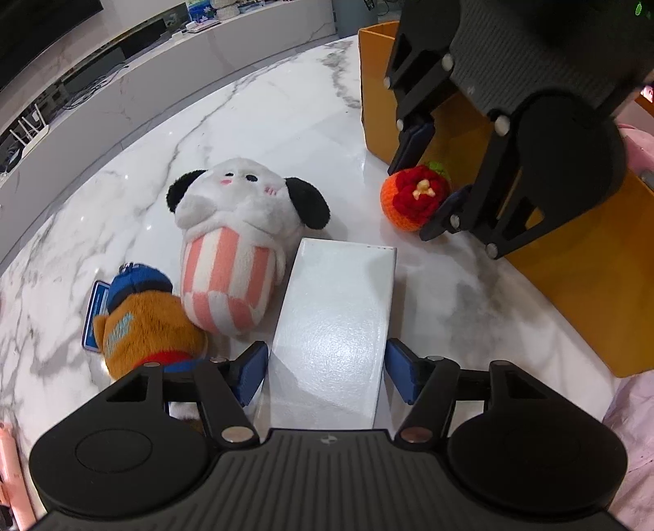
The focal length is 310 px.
What's the as-the-crow-flies distance from the spot at pixel <221, 494> to the spot at pixel <164, 213> (millimeters)?
278
The spot at pixel <133, 443> is how far from the camera (millimeters)?
48
the depth at the spot at pixel <403, 266> (millimeters)?
198
Determine the distance from the spot at pixel <403, 266> to the spot at pixel <157, 179>. I need it in millimeters.
280
Who's farther from the camera here, the spot at pixel <483, 384> or the spot at pixel <164, 213>?
spot at pixel <164, 213>
Straight-line distance, the spot at pixel <133, 443> to the spot at pixel <483, 384> (millimeters)?
100
Which one is more distant from the lens: the spot at pixel <323, 274> or the spot at pixel <157, 179>?
spot at pixel <157, 179>
